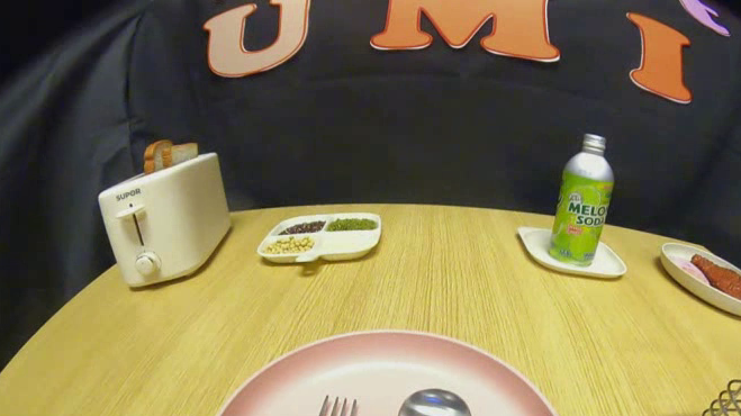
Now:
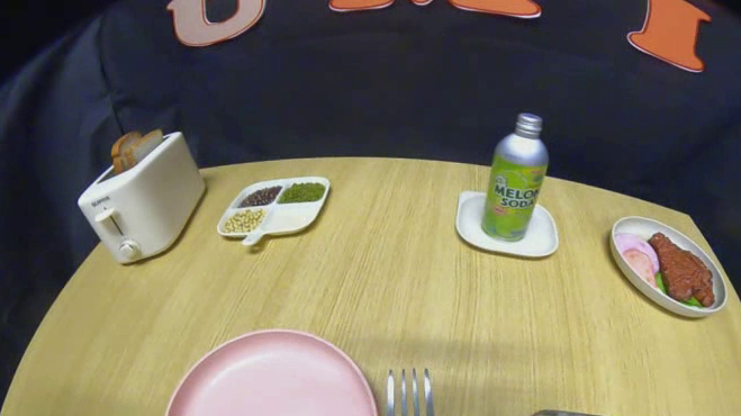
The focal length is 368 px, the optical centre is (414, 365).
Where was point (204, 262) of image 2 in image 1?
[241, 285]
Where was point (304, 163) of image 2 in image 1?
[339, 207]
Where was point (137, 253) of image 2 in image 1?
[155, 272]
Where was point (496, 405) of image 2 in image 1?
[649, 405]
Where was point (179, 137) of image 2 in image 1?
[213, 157]
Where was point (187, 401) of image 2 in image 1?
out of view
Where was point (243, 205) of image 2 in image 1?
[284, 234]
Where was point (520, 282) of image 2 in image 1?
[609, 298]
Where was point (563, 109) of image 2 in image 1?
hidden
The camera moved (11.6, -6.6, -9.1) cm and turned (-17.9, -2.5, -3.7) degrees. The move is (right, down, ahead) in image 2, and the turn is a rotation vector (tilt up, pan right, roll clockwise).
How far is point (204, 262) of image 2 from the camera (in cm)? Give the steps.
In image 1: (241, 285)
Lens distortion: too large to triangulate
Depth ≈ 41.6 cm
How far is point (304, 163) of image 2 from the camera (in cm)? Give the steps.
In image 1: (339, 207)
Lens distortion: too large to triangulate
Depth ≈ 55.0 cm
